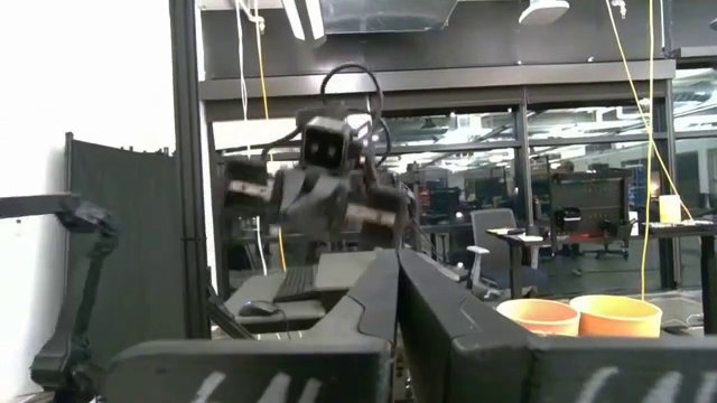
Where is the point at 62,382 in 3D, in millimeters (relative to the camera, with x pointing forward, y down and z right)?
(675, 340, -569)

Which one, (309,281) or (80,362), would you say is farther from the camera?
(309,281)

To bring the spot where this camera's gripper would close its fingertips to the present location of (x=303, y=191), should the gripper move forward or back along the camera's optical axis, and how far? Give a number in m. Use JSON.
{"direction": "forward", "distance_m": 0.235}

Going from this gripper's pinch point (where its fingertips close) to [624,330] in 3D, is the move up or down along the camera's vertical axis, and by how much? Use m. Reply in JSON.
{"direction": "down", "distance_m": 0.120}

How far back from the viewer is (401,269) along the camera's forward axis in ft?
0.293

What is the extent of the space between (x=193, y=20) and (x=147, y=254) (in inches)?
117.47

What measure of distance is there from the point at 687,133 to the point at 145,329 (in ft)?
18.490

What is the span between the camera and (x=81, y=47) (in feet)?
9.967

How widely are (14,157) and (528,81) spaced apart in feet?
14.870

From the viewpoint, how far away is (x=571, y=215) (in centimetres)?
234.0

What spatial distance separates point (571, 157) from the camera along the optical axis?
4.014 meters

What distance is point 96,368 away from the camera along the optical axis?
0.735 m

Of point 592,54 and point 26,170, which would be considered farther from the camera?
point 592,54

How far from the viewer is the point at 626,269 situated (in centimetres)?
391.2

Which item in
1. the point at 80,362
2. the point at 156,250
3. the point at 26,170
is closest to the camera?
the point at 80,362

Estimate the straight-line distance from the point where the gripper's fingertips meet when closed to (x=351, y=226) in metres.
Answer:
0.224

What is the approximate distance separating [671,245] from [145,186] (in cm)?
522.2

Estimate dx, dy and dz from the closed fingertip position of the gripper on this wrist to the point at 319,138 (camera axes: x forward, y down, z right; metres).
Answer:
(0.236, -0.078, -0.054)

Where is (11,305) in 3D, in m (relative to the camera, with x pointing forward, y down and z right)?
(2.658, 0.766, -2.613)

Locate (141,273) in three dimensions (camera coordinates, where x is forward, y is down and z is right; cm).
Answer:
(304.7, 61.2, -189.4)

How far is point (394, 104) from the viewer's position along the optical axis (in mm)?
4080

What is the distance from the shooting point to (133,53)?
3.501 m

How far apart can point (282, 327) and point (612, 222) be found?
221.8 cm

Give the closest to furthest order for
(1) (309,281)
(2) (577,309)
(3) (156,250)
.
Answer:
(2) (577,309)
(1) (309,281)
(3) (156,250)

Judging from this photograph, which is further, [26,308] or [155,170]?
[155,170]

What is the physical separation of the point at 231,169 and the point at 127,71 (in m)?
3.979

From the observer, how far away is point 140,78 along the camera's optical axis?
11.782 ft
